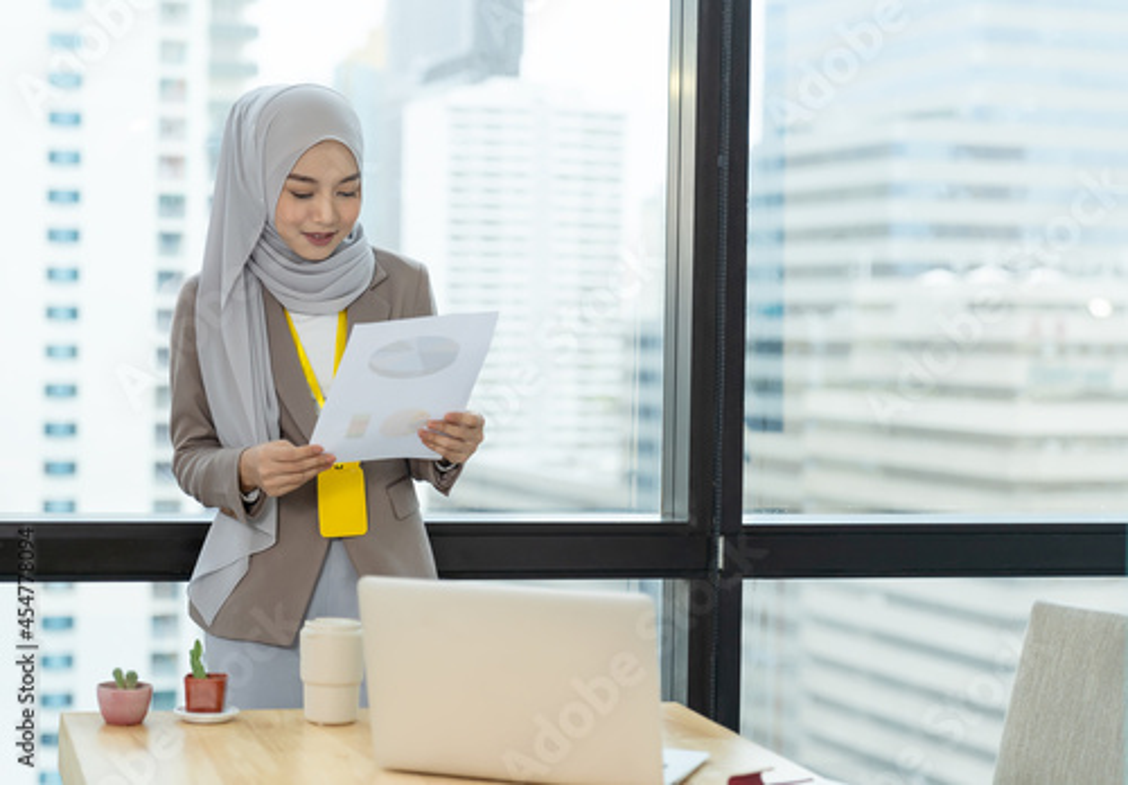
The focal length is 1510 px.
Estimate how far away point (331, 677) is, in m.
2.04
